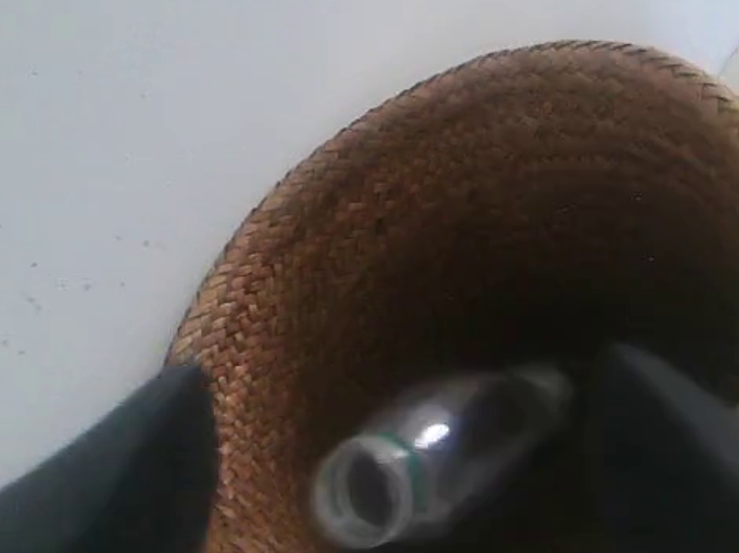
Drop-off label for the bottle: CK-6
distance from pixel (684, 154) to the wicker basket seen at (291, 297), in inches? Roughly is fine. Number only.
8
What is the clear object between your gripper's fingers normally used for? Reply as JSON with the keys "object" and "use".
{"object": "bottle", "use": "holding drinks"}
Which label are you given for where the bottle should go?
The bottle should go to the spot labelled CK-6.
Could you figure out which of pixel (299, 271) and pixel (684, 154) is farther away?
pixel (299, 271)
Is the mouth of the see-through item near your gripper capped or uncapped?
Uncapped
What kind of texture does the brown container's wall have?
Woven, braided texture
